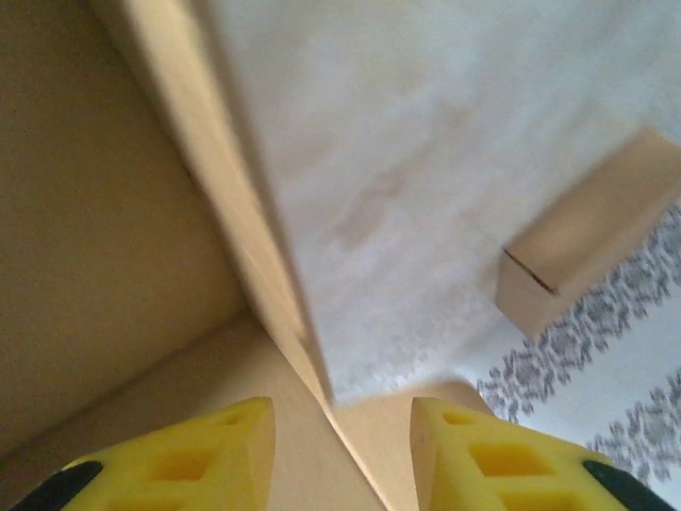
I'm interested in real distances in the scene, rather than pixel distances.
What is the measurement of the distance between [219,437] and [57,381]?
0.09 metres

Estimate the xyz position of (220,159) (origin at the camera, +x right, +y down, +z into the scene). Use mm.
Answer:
(-32, -27, 111)

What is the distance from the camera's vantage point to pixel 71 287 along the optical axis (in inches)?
4.36

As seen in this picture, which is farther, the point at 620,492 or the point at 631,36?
the point at 631,36

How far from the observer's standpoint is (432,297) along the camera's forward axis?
0.31 metres

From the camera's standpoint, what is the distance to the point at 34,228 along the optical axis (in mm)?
94

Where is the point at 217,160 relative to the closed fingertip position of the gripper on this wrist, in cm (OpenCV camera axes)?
(-3.3, -6.2, 1.7)

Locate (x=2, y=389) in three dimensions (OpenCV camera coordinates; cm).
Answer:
(-9.8, 3.8, 12.1)

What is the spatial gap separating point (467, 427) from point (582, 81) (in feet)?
0.68

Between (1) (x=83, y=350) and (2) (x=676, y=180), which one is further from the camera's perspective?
(2) (x=676, y=180)

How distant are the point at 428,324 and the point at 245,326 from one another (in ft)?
0.71

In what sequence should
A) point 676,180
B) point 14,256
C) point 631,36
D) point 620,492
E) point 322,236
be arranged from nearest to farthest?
1. point 620,492
2. point 14,256
3. point 322,236
4. point 631,36
5. point 676,180

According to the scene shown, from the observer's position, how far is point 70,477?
6.0cm

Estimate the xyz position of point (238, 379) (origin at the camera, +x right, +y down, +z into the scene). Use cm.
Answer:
(-3.8, 4.5, 15.7)

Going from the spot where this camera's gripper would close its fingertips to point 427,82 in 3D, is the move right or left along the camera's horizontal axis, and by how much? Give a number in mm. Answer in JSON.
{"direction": "right", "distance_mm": 29}

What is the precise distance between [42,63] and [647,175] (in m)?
0.37

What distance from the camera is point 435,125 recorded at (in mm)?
160

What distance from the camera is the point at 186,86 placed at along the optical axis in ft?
0.30

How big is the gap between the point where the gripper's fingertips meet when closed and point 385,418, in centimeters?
6.2

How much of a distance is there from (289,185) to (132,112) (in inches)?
2.13

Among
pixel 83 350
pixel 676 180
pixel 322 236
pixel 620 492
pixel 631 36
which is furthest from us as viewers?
pixel 676 180

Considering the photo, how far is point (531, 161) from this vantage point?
24.2 cm

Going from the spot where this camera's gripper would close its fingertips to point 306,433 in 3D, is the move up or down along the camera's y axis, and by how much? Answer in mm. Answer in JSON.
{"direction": "down", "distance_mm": 26}

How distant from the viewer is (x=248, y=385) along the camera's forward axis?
0.16m

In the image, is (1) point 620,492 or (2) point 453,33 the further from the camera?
(2) point 453,33

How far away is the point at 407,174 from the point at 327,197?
0.04 metres

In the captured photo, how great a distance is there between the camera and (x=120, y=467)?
0.06 meters
